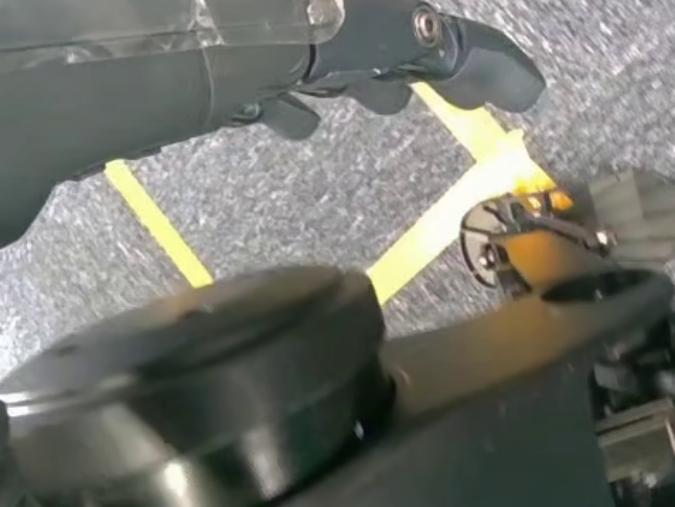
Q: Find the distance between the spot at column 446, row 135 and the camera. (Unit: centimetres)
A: I'd estimate 59.0cm.
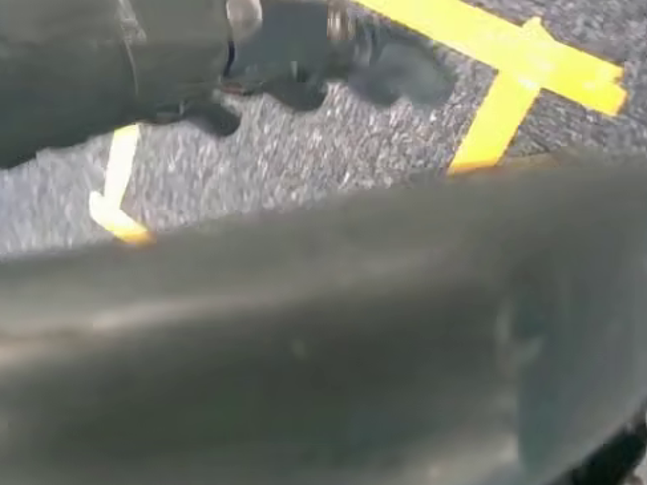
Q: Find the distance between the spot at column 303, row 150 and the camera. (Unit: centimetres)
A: I'd estimate 62.8cm.
